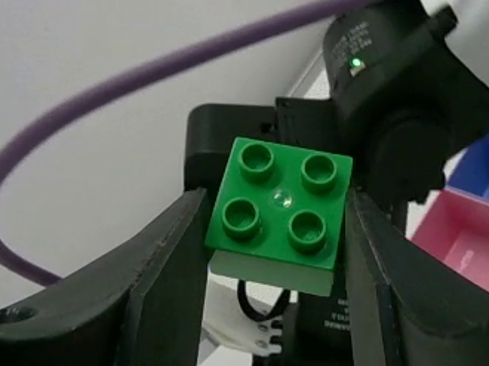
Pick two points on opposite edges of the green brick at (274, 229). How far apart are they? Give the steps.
Physical span: about 3.4 cm
Edges: (265, 282), (290, 146)
Apparent span = sqrt((290 - 265)^2 + (282 - 146)^2) = 138 px
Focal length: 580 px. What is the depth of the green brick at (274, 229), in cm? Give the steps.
Distance = focal length * physical span / apparent span = 580 * 3.4 / 138 = 14.3 cm
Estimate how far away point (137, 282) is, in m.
0.09
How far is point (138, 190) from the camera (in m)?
0.78
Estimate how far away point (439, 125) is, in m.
0.24
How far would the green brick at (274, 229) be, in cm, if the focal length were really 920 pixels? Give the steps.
Distance = focal length * physical span / apparent span = 920 * 3.4 / 138 = 22.7 cm
